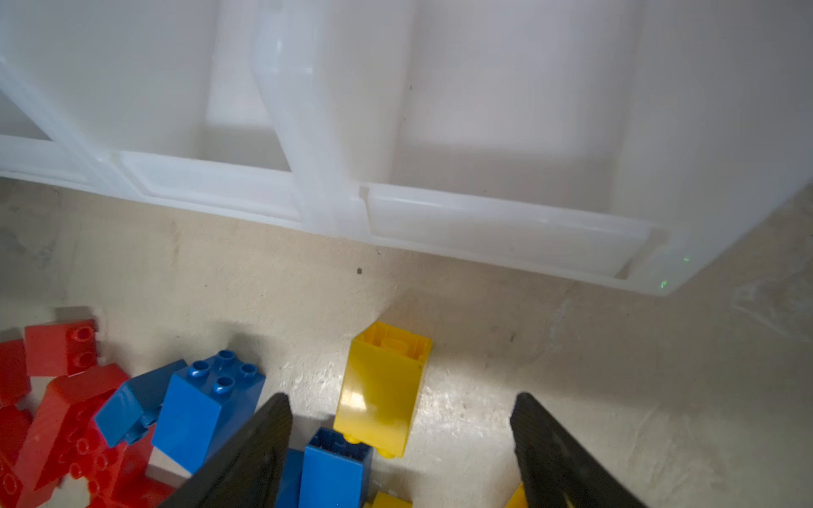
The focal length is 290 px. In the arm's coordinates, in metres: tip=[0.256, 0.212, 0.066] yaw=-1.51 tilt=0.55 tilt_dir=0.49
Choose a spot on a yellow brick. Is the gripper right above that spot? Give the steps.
Yellow brick: pixel (382, 386)
Spot straight below the gripper: (413, 382)
Gap right in the image ≈ -0.013 m
Gap up in the image ≈ -0.002 m
Image right, in the arm's axes = (cos(yaw), sin(yaw)) = (cos(-1.51), sin(-1.51)) = (0.061, -0.998)
Image up, in the arm's axes = (-sin(yaw), cos(yaw)) = (0.998, 0.061)
Move = gap right × image right + gap up × image up = -0.013 × (0.061, -0.998) + (-0.002) × (0.998, 0.061) = (-0.003, 0.013) m
Target = tip + move = (0.256, 0.212) + (-0.003, 0.013) = (0.253, 0.225) m
Distance to move = √((-0.003)² + 0.013²) = 0.013 m
Lined up (within 0.02 m)? 0.013 < 0.02, so yes
